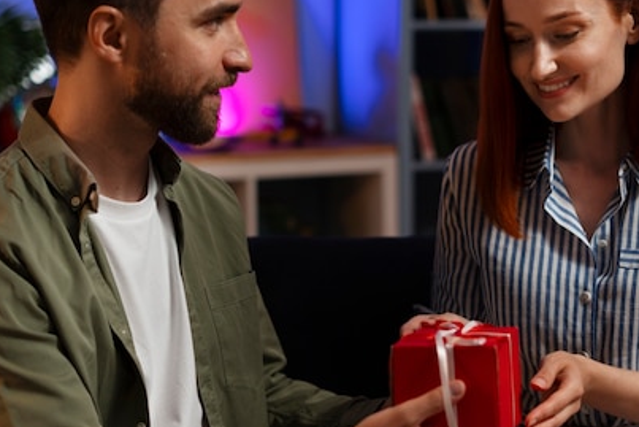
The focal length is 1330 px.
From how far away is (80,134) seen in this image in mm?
1664

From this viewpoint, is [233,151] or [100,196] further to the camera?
[233,151]

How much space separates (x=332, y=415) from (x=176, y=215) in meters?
0.37

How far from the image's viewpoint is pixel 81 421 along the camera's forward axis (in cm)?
149

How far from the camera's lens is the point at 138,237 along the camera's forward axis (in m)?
1.72

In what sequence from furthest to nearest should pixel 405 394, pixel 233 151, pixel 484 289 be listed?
pixel 233 151 → pixel 484 289 → pixel 405 394

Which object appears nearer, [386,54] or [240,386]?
[240,386]

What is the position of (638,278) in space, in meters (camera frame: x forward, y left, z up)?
(1.76, -0.42, -0.09)

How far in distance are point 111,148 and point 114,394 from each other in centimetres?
31

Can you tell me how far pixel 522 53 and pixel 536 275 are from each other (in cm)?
30

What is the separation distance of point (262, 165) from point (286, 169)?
0.07 m

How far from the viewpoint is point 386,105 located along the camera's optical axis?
422 centimetres

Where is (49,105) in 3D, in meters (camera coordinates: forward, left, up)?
(1.72, 0.35, 0.14)

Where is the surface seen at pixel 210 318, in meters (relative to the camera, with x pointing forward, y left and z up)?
(1.79, 0.15, -0.14)

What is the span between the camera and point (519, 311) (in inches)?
70.6

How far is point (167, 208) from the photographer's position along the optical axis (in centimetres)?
179

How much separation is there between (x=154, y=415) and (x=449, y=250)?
19.3 inches

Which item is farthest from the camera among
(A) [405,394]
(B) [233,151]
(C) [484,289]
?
(B) [233,151]

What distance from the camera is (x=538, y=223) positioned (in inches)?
71.7

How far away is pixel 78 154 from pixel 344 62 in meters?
2.90

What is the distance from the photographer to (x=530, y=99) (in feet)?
6.19

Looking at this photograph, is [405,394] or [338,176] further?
[338,176]

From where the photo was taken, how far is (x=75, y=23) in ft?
5.43
